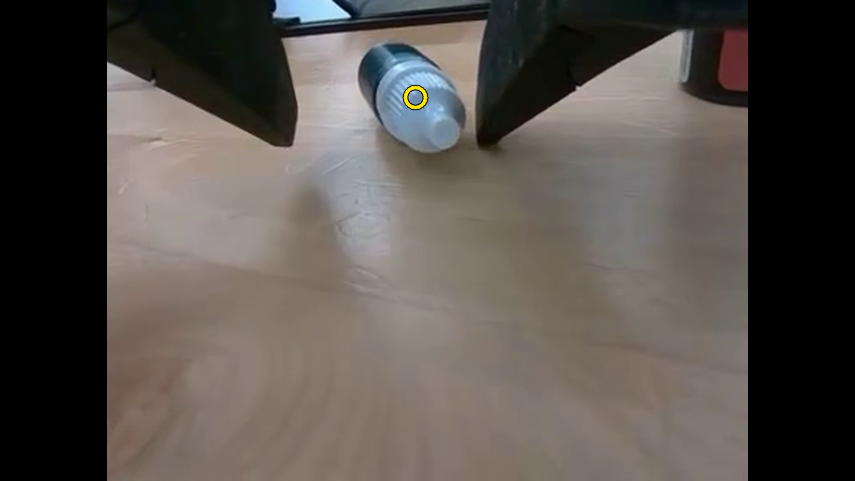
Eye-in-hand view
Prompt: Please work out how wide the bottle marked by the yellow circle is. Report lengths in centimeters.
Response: about 1.7 cm

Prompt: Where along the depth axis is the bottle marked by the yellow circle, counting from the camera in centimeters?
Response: about 9.4 cm

